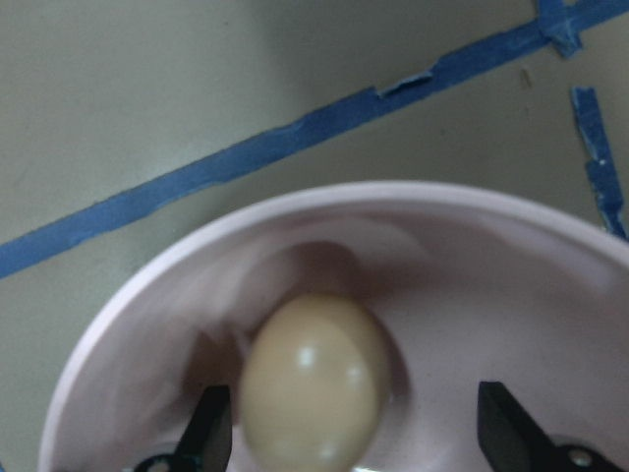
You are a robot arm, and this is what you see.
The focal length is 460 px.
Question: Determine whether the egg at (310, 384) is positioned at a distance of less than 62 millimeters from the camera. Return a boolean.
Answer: False

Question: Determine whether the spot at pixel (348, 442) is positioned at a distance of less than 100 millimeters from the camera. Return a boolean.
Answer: False

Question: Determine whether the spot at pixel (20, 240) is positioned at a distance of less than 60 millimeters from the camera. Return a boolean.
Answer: False

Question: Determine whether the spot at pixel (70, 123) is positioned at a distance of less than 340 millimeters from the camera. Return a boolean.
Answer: True

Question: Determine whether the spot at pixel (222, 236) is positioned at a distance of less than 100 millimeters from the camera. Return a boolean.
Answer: False

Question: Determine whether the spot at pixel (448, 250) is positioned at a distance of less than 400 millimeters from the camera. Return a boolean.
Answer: True

